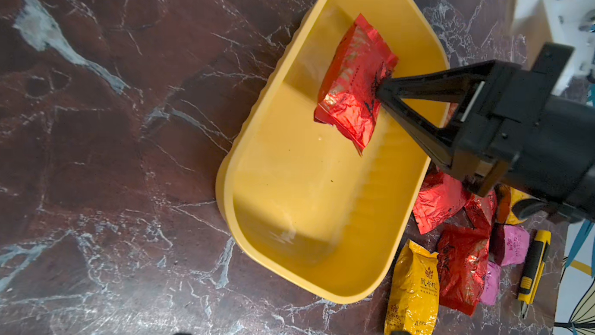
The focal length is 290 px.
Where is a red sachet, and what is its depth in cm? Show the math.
Location: (364, 62)
Opposite edges: (339, 130), (374, 29)
Apparent span = sqrt((374 - 339)^2 + (130 - 29)^2) = 107 px
True span: about 8.2 cm
Distance from the camera = focal length * true span / apparent span = 290 * 8.2 / 107 = 22.2 cm
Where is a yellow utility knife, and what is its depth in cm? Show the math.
Location: (536, 254)
Opposite edges: (521, 316), (543, 230)
Apparent span = sqrt((543 - 521)^2 + (316 - 230)^2) = 89 px
True span: about 15.1 cm
Distance from the camera = focal length * true span / apparent span = 290 * 15.1 / 89 = 49.2 cm
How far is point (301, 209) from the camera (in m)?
0.277
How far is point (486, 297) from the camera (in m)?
0.387
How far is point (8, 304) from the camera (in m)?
0.177
